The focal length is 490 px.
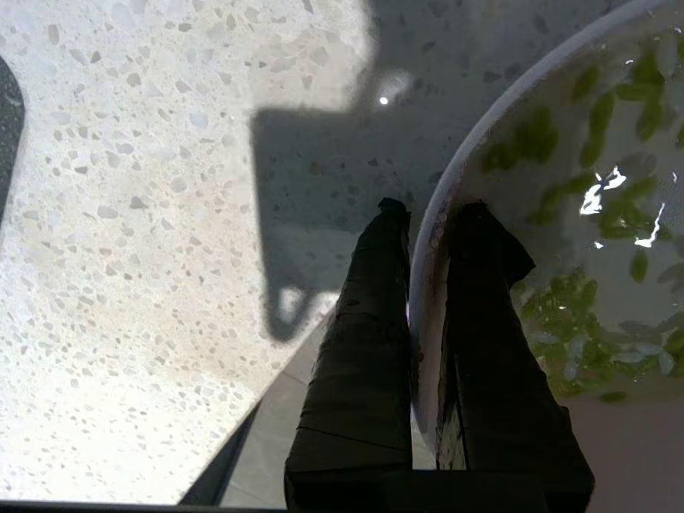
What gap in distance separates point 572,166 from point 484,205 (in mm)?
24

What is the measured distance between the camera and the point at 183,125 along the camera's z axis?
0.388ft

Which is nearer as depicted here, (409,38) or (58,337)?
(409,38)

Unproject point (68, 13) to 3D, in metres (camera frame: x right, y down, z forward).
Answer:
(-0.058, -0.052, 0.107)

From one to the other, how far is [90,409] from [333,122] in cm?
15.5

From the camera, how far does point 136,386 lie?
0.181 metres

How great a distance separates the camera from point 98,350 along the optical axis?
173mm

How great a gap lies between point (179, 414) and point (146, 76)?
0.412ft

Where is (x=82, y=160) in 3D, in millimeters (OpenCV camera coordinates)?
(-66, -25, 128)

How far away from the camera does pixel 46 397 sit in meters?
0.194

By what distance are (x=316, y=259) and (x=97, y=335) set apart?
85mm

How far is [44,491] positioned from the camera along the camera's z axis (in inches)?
9.33

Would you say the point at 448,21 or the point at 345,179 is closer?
the point at 448,21

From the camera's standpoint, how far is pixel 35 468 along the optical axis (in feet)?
0.745

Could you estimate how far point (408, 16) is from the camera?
9.8 centimetres

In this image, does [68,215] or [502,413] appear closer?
[502,413]

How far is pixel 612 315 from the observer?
5.40 inches
